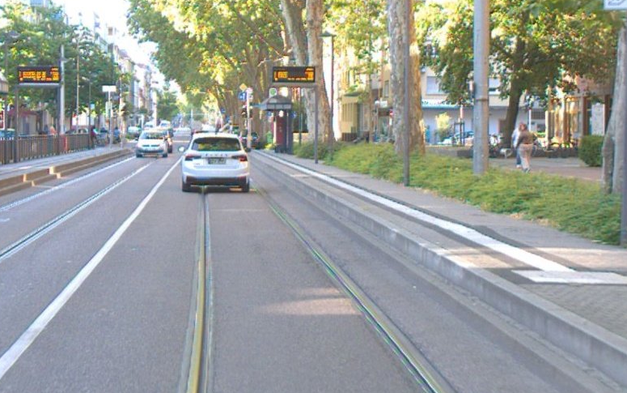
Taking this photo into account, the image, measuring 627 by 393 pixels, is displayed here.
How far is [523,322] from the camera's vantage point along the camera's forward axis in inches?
375

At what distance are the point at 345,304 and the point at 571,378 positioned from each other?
4.06 metres

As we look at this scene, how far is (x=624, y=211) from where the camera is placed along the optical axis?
1492cm

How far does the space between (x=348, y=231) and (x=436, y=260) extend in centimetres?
611

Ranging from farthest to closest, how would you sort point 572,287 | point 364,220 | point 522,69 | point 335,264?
point 522,69 > point 364,220 > point 335,264 > point 572,287

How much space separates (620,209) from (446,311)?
483cm

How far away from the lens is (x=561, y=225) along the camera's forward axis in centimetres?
1623

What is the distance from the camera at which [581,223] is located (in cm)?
1573

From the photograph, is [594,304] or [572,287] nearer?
[594,304]

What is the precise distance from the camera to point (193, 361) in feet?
28.2

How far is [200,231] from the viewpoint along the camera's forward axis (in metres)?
19.7

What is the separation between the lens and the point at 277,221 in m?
22.0

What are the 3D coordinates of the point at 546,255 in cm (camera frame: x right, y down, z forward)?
(220, 53, 1261)

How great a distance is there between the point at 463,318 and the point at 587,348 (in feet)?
7.90

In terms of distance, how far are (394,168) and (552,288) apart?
23.4m

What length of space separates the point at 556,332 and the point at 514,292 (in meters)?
1.12

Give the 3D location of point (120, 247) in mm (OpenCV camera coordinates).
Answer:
(-2451, 617, 16444)

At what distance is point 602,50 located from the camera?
64640mm

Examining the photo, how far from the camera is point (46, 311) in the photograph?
1067 centimetres

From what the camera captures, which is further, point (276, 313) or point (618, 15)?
point (618, 15)

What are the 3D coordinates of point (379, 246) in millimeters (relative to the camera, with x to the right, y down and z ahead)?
(799, 578, 16001)

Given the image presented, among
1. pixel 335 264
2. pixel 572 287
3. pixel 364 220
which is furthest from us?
pixel 364 220
